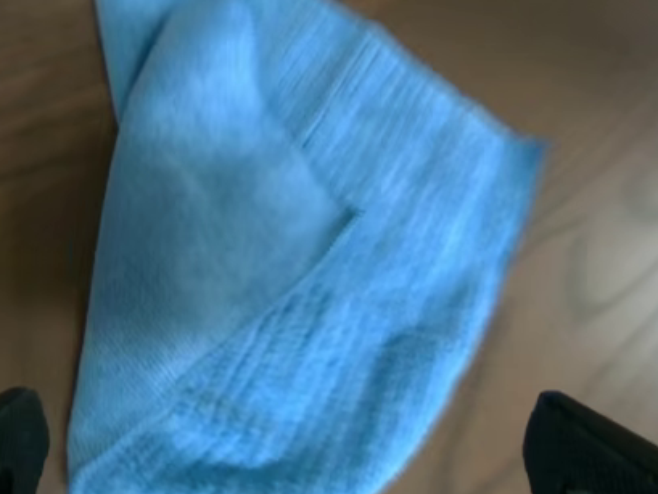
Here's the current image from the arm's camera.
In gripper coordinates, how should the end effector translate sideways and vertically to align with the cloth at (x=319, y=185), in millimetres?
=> 19 millimetres to the right and 24 millimetres down
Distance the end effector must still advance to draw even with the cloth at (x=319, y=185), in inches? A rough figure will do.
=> 7 inches
